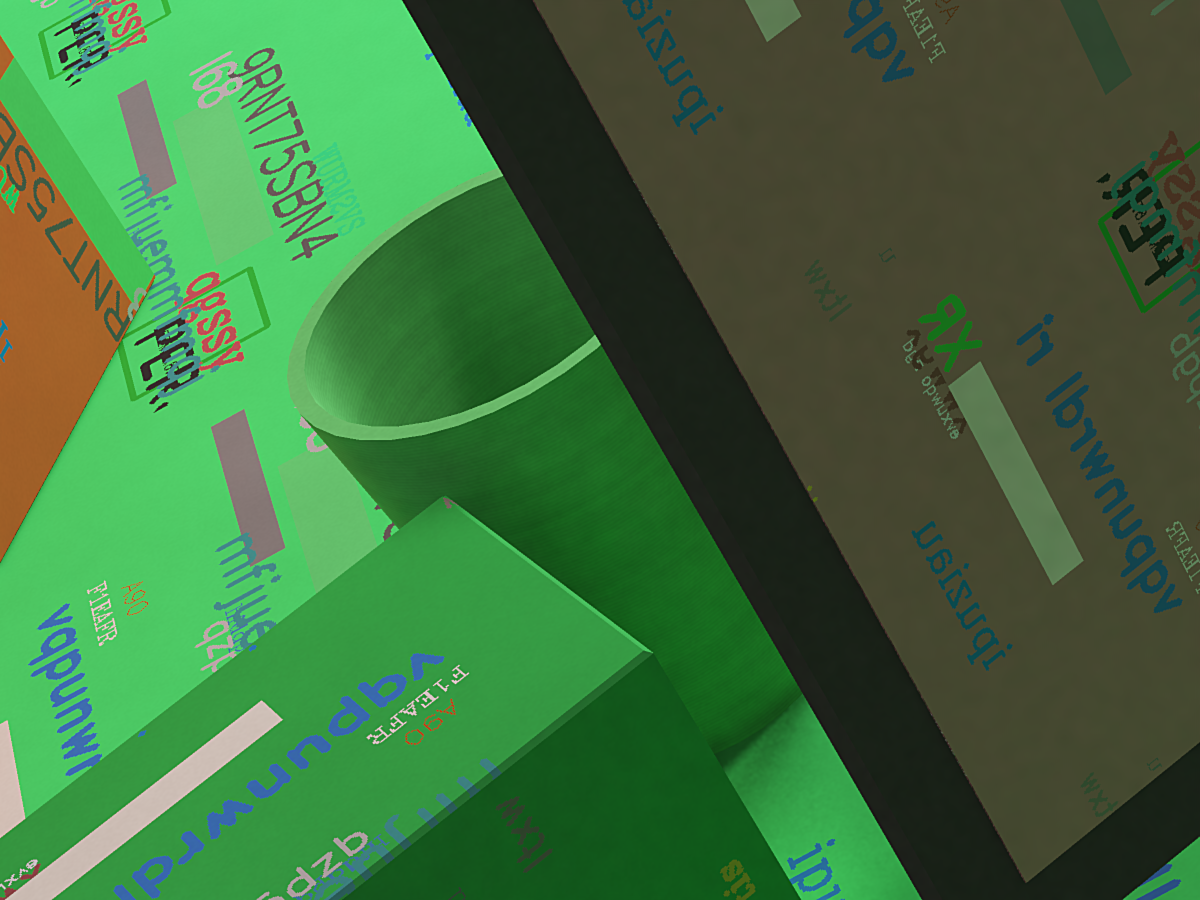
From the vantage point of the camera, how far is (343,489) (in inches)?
31.80

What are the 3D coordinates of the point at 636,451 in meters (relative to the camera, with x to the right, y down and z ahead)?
(0.005, 0.000, 0.660)

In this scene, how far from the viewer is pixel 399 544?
2.112 ft

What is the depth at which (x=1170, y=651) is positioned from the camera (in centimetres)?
48.0

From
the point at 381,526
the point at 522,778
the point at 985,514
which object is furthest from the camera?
the point at 381,526

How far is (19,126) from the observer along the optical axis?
86.8 centimetres

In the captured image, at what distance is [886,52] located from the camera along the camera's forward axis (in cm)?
43.7

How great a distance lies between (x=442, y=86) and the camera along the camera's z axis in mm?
909

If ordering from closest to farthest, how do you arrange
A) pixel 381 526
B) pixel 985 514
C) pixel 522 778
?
pixel 985 514 < pixel 522 778 < pixel 381 526

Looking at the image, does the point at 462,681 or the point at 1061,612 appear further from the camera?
the point at 462,681

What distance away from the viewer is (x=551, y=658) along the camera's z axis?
0.605m

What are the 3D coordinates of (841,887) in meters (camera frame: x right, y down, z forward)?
(0.036, 0.065, 0.660)

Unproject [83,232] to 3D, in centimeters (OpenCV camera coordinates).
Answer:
(-10.3, -4.3, 88.1)

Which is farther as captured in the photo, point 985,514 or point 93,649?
point 93,649

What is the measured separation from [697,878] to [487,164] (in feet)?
0.950

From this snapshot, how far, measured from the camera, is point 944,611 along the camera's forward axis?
18.26 inches

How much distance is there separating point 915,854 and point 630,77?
98mm

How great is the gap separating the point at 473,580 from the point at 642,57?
21.3 centimetres

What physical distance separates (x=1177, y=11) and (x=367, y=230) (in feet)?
1.437

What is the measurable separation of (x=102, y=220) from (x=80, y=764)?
150 mm

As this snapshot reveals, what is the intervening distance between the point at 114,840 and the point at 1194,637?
0.194 meters

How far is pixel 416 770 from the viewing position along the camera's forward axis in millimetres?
599

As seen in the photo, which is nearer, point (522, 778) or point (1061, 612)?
point (1061, 612)
